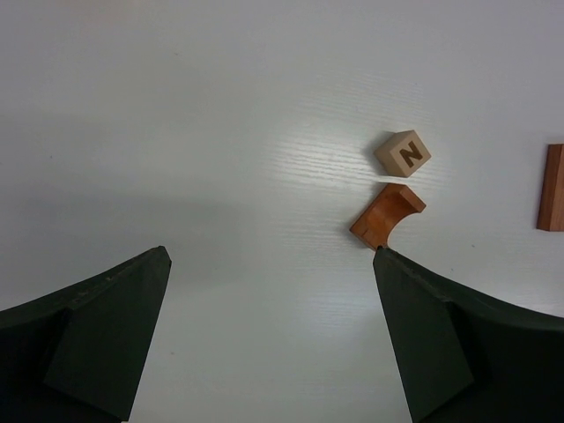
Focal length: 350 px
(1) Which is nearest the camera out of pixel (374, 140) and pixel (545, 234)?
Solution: pixel (374, 140)
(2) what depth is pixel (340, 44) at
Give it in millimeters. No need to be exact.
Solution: 298 mm
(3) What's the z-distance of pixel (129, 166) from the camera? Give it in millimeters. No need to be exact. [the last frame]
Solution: 281 mm
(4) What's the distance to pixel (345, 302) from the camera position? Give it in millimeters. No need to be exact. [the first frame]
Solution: 336 mm
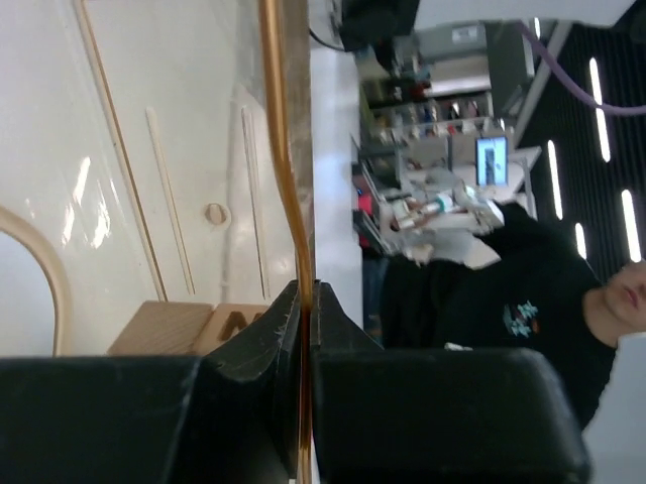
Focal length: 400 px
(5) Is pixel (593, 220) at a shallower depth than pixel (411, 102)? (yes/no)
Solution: yes
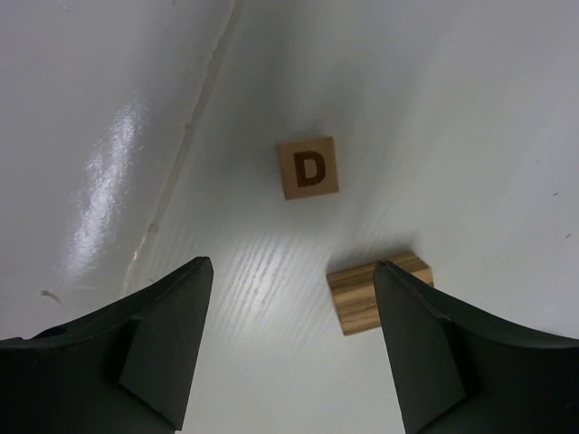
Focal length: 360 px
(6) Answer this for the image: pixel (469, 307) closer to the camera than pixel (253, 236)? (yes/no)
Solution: yes
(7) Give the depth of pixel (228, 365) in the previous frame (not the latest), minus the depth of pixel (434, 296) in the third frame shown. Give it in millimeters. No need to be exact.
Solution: -31 mm
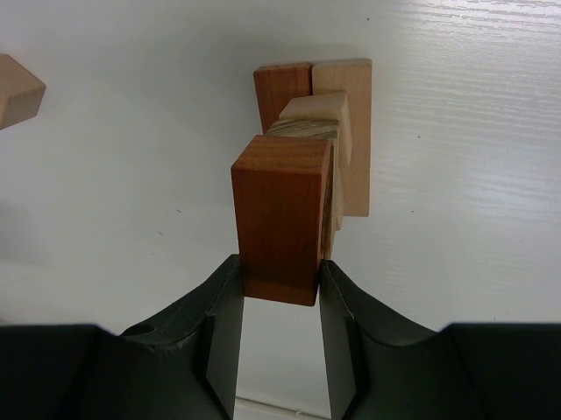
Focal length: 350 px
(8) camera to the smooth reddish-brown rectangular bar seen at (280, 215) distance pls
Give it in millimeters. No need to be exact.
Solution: 117 mm
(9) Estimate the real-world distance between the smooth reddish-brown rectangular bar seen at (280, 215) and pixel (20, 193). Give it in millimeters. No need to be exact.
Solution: 286 mm
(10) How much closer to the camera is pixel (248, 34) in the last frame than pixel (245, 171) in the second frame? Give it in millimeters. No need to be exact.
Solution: 191 mm
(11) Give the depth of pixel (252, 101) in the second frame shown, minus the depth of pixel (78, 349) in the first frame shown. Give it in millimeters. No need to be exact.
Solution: 314 mm
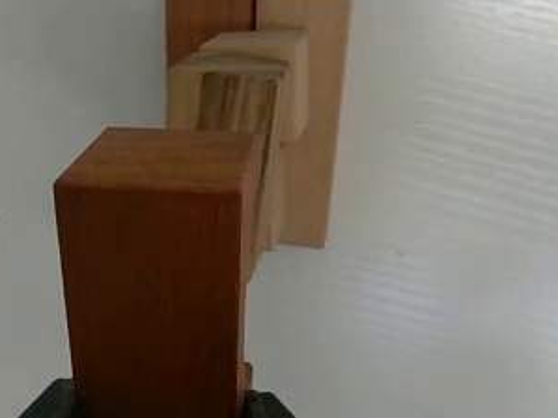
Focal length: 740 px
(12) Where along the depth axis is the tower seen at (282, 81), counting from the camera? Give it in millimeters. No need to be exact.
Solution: 207 mm
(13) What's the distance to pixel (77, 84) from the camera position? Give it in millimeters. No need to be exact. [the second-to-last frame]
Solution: 222 mm
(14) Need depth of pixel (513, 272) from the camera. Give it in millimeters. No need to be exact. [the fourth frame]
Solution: 228 mm
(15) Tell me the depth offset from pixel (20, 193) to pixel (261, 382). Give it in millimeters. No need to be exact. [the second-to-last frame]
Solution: 81 mm
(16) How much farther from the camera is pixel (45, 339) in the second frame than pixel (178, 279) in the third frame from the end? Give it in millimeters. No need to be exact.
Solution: 53 mm
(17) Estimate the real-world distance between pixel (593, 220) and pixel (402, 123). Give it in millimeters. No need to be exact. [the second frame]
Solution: 2096 mm
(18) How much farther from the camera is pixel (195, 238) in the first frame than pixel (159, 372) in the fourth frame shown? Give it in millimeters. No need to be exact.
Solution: 249 mm
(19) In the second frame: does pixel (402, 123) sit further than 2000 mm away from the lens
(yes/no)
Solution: yes
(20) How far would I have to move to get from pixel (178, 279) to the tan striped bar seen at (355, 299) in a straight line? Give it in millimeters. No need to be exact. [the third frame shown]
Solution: 118 mm
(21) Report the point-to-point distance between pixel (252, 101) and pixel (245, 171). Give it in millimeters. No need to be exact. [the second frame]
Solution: 78 mm
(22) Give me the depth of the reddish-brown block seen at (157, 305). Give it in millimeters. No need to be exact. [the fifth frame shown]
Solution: 116 mm
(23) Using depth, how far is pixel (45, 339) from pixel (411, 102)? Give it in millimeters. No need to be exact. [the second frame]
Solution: 4608 mm
